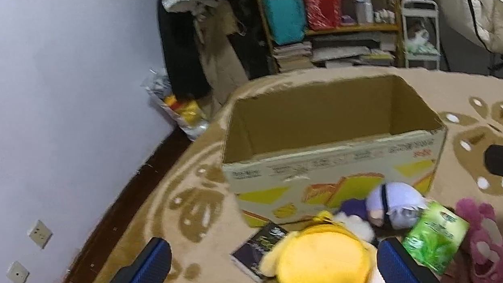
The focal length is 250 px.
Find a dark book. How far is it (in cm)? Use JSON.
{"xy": [258, 248], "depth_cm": 26.4}
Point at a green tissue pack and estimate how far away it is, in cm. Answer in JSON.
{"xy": [434, 238], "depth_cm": 19.5}
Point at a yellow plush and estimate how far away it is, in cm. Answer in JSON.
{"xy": [322, 269], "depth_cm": 20.4}
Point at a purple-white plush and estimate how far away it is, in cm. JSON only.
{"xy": [395, 202], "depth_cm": 22.5}
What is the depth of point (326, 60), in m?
1.207
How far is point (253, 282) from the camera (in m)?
0.254
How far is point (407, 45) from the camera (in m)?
1.018
